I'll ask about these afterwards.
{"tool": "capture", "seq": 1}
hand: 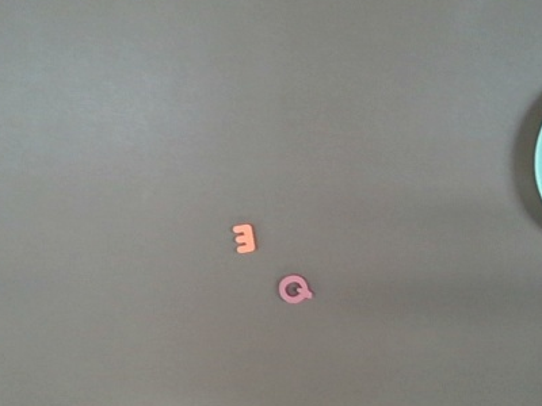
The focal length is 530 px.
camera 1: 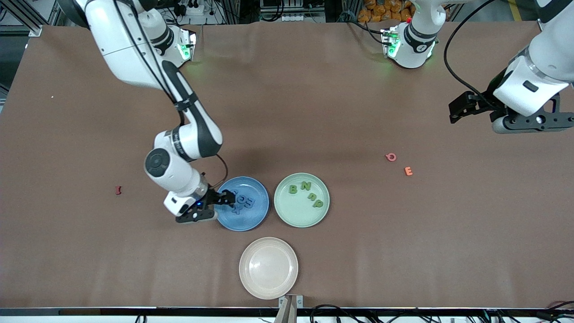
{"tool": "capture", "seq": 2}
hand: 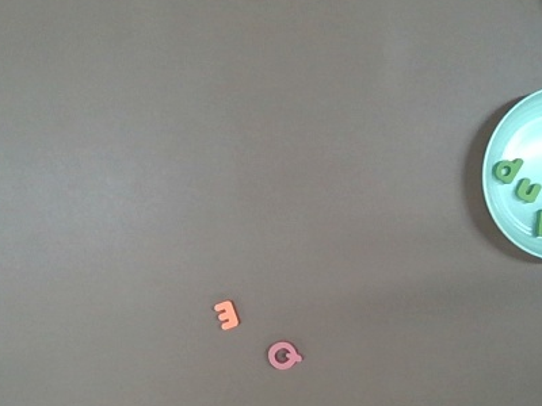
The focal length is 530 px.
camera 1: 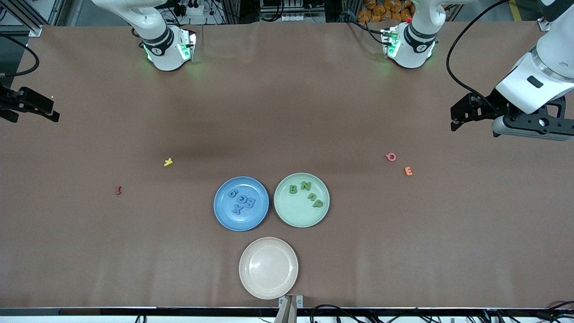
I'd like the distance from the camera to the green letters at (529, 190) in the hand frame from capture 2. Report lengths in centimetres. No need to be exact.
61
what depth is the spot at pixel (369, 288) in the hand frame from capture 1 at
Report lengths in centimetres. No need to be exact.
60
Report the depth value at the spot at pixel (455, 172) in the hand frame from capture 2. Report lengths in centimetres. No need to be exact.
61
